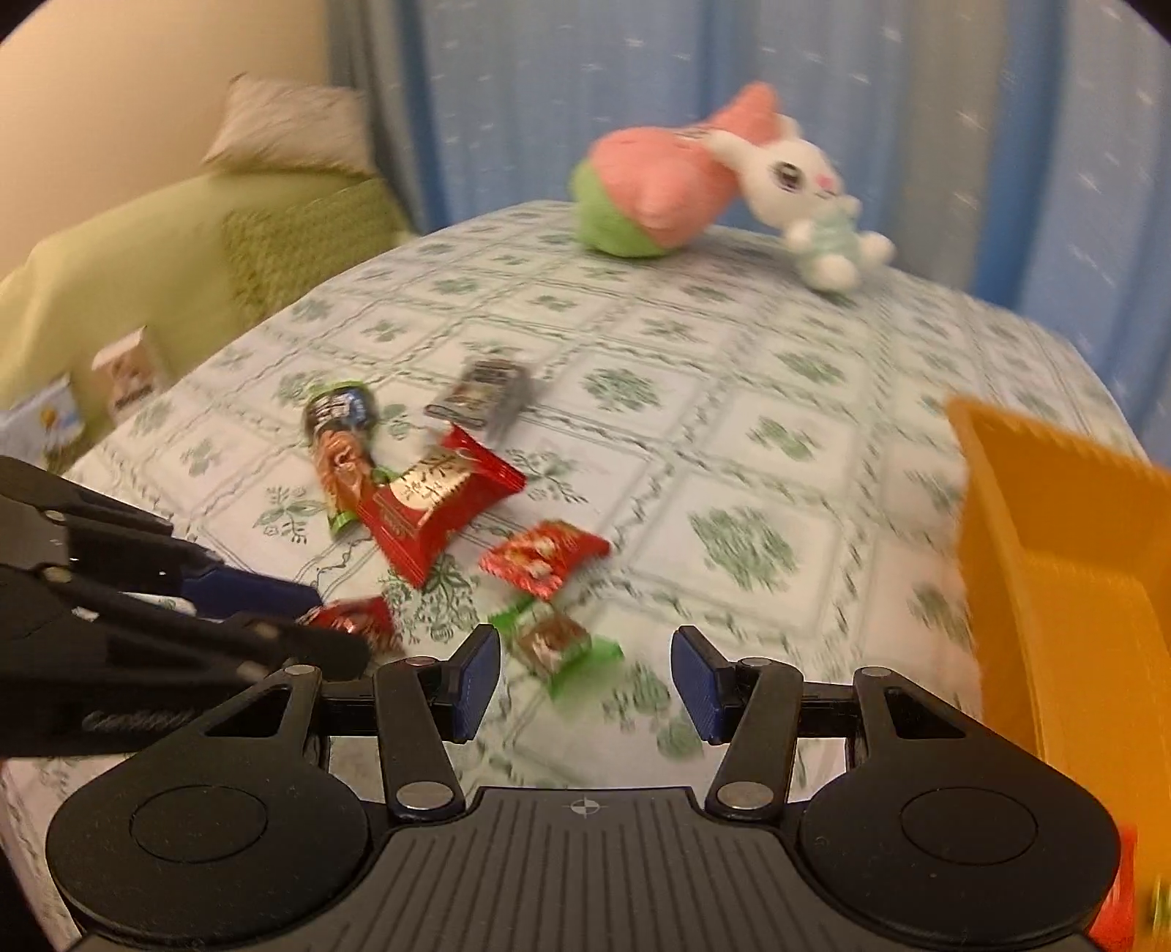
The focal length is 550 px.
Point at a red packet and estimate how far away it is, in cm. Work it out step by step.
Position in the image: (539, 560)
Opposite edges: (525, 530), (565, 582)
Size in the image = sqrt((565 - 525)^2 + (582 - 530)^2) = 66 px
True size: about 2.5 cm
Distance = focal length * true size / size in the image = 550 * 2.5 / 66 = 20.8 cm
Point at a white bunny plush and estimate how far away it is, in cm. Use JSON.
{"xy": [790, 187], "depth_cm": 39.4}
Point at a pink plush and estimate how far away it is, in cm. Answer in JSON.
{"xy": [656, 173], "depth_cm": 40.3}
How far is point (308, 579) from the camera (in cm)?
21.3
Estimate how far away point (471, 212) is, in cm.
116.3
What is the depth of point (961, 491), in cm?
24.8
